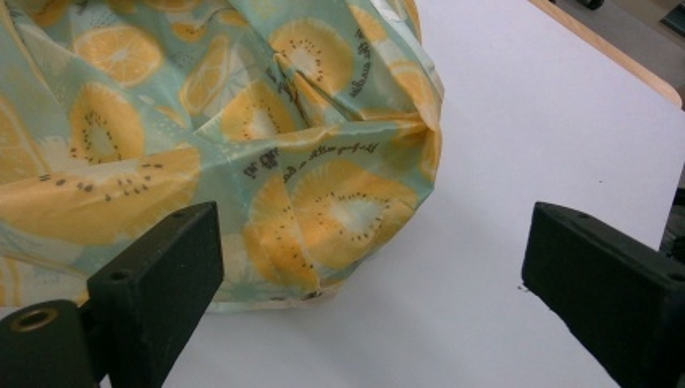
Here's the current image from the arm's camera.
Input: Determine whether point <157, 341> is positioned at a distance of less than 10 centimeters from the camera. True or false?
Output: true
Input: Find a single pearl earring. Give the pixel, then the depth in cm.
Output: I can't find the single pearl earring in this picture.
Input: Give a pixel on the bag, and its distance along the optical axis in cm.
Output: <210, 154>, 10.1 centimeters
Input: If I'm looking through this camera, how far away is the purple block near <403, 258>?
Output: I can't answer that: there isn't a purple block in the photo.
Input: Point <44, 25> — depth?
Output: 20.8 centimeters
